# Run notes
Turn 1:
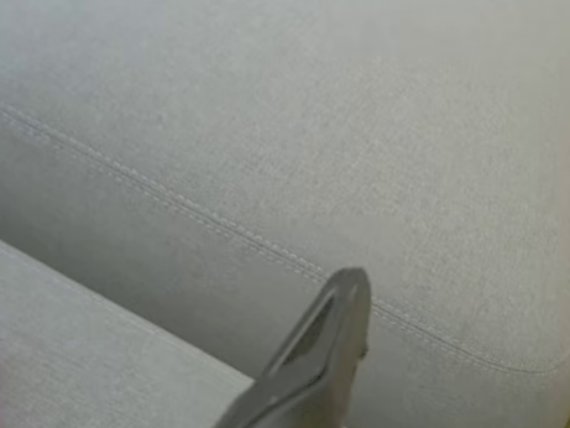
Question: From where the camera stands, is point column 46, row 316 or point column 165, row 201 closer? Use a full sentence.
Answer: Looking at point column 46, row 316 and point column 165, row 201, the camera sits closer to point column 46, row 316.

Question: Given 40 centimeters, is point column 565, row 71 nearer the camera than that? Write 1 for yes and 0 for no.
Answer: 0

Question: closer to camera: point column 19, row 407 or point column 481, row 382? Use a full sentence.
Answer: Of point column 19, row 407 and point column 481, row 382, the camera is closer to point column 19, row 407.

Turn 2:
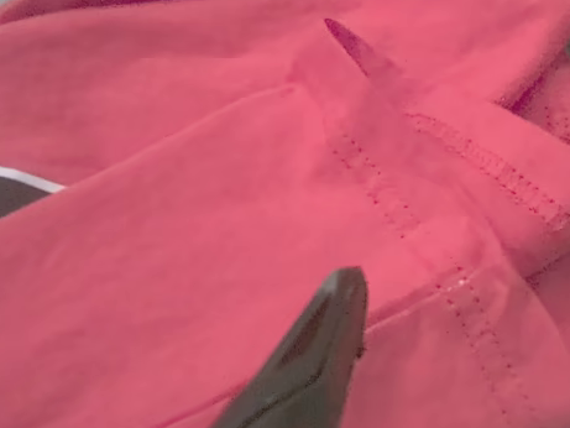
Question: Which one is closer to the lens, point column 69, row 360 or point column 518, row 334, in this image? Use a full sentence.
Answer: The nearer to the camera, of point column 69, row 360 and point column 518, row 334, is point column 518, row 334.

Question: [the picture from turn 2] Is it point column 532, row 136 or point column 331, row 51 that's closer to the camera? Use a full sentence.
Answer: Between point column 331, row 51 and point column 532, row 136, the nearer to the camera turns out to be point column 532, row 136.

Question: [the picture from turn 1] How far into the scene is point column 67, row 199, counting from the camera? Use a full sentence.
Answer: The range from the camera to point column 67, row 199 is 46.5 centimeters.

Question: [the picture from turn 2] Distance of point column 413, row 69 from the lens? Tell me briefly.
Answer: Point column 413, row 69 sits 15.9 centimeters from the camera.

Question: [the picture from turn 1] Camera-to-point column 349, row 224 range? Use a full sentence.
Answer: From where the picture was taken, point column 349, row 224 is about 44.3 centimeters away.

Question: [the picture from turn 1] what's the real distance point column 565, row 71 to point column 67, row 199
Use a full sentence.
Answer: Point column 565, row 71 and point column 67, row 199 are 58.0 centimeters apart.

